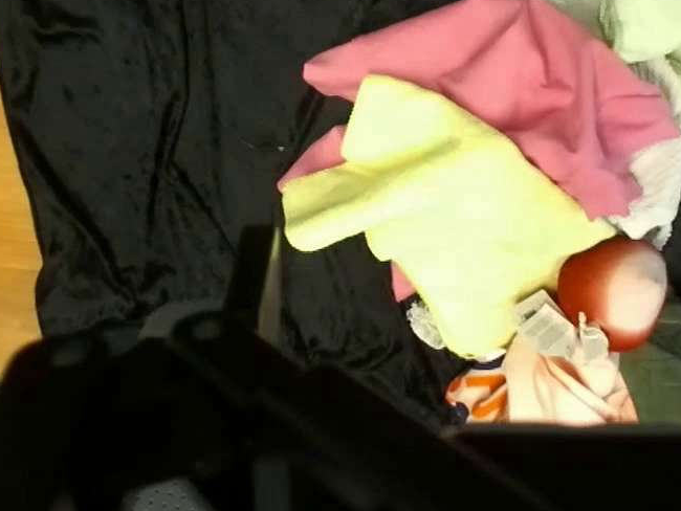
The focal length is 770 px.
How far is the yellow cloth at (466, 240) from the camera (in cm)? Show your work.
Physical size ≈ 16.5 cm
Edges: (342, 148), (533, 291)
Size in the image = √((533 - 342)² + (291 - 148)²) = 239 px
Depth = focal length × physical size / size in the image = 770 × 16.5 / 239 = 53.2 cm
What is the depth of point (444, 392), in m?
0.70
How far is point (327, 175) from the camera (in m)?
0.53
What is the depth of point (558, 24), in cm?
46.5
